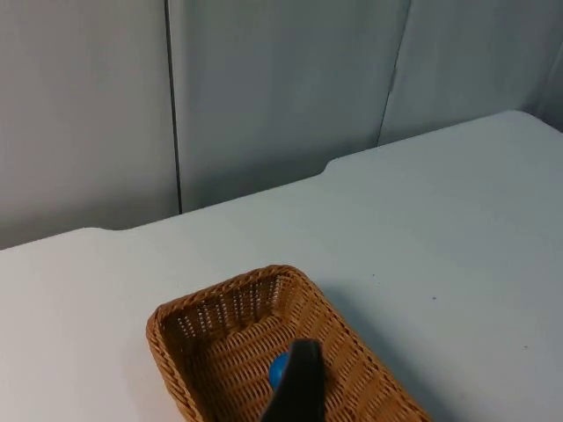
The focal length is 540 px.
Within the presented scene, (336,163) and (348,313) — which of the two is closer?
(348,313)

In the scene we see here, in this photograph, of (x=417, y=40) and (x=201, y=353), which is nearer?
(x=201, y=353)

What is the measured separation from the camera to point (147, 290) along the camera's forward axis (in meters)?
0.689

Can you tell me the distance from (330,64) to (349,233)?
10.48 inches

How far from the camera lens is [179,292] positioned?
2.264 feet

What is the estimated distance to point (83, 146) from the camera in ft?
2.388

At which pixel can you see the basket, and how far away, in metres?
(265,352), 0.616 metres

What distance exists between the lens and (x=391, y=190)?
89.6 cm

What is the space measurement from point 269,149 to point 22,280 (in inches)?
16.42

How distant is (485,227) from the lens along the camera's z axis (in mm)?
839

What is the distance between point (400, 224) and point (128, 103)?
16.98 inches

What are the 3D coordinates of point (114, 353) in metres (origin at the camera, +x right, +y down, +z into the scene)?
(-0.192, 0.150, 0.614)

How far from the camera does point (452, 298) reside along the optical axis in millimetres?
719

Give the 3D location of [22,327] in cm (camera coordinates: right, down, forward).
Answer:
(-30.5, 12.4, 63.3)

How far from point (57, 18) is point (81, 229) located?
0.953 ft

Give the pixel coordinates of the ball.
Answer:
[279, 370]

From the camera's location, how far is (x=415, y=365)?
0.632 m

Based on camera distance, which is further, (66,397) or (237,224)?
(237,224)

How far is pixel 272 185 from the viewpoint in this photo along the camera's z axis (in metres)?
0.950
